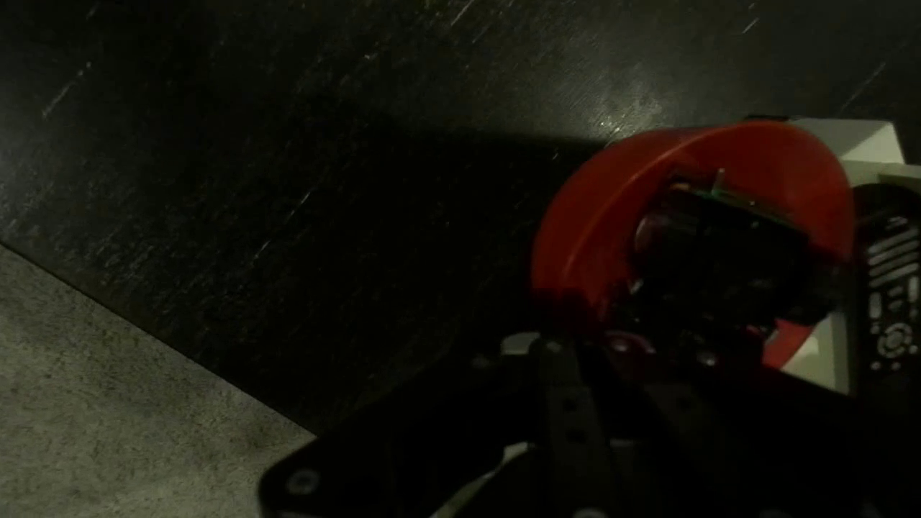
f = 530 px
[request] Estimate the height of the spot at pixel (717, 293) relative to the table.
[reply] ~24.2cm.
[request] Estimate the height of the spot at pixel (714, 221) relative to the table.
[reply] ~23.9cm.
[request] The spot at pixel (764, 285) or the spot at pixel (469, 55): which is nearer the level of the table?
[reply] The spot at pixel (469, 55).
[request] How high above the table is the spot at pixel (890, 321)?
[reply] ~11.9cm.
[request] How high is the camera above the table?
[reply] ~39.1cm.
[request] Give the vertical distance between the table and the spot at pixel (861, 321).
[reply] ~11.7cm.
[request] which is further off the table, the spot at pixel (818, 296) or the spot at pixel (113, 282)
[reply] The spot at pixel (818, 296).
